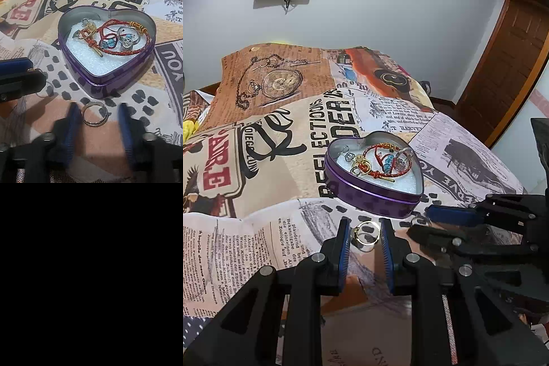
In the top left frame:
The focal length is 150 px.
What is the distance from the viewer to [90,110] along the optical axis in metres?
0.13

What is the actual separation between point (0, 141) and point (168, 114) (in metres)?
0.15

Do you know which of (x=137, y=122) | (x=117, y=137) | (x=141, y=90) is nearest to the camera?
(x=137, y=122)

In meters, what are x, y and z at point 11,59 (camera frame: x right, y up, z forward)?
(-0.073, 0.027, 0.125)

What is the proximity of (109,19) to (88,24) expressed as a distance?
0.02m

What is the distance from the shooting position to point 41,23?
211 mm

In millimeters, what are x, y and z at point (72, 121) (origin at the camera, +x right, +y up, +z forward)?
(-13, -20, 103)

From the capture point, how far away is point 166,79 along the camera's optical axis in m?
0.14

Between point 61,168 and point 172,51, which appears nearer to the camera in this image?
point 61,168

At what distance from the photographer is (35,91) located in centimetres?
12.0

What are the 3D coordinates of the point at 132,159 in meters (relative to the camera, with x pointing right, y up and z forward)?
(0.021, -0.036, 0.073)

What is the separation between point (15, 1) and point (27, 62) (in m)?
0.24

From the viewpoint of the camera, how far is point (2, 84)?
9.6 cm

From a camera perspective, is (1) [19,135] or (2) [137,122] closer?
(2) [137,122]

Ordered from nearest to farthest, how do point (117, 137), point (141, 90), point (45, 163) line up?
1. point (45, 163)
2. point (117, 137)
3. point (141, 90)

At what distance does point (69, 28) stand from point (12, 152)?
13.1 centimetres

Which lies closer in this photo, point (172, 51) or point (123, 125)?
point (123, 125)

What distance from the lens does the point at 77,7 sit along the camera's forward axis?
0.513 ft

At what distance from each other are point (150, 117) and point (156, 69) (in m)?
0.05

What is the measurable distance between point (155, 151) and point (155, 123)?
5.6cm

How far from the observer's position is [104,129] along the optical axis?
121 millimetres

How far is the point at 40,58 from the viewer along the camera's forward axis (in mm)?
164

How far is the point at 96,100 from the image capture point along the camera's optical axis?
5.43 inches
